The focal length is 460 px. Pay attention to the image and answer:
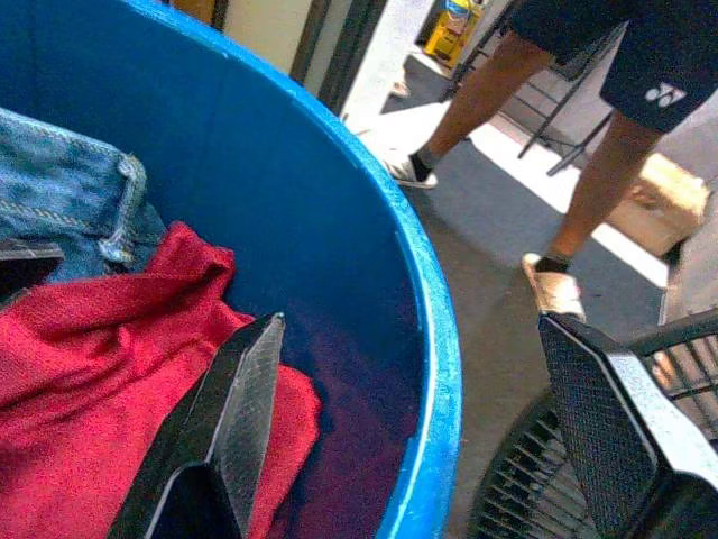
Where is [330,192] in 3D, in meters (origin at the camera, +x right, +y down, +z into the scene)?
(-0.014, -0.035, 0.218)

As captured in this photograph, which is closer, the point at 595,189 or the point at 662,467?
the point at 662,467

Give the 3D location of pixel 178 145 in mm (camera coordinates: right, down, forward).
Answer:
(-97, -64, 244)

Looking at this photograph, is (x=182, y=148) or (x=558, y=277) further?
(x=558, y=277)

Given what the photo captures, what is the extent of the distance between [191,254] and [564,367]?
0.672 ft

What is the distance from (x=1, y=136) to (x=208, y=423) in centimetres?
19.8

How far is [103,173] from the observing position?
8.63 inches

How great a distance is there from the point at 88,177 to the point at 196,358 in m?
0.101

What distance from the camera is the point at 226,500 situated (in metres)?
0.069

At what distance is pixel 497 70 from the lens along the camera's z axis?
100.1 centimetres

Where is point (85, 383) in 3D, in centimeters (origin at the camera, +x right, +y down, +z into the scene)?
(-11.3, 4.9, 18.7)

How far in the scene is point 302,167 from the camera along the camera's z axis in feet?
0.742

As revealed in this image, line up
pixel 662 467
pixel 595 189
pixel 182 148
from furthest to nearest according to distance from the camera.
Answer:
pixel 595 189
pixel 182 148
pixel 662 467

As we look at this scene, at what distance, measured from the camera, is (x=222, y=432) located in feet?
0.233

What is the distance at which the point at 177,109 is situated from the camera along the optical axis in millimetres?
235

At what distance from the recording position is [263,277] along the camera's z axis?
0.255 m

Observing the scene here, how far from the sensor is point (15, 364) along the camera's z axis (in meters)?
0.170

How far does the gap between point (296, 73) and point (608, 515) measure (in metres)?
0.947

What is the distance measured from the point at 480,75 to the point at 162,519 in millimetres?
1126

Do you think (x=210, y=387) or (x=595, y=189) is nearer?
(x=210, y=387)

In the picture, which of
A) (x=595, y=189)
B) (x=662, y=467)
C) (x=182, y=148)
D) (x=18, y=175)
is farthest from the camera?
(x=595, y=189)

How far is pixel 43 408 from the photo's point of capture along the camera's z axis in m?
0.174

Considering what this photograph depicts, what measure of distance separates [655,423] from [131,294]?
21.4 centimetres
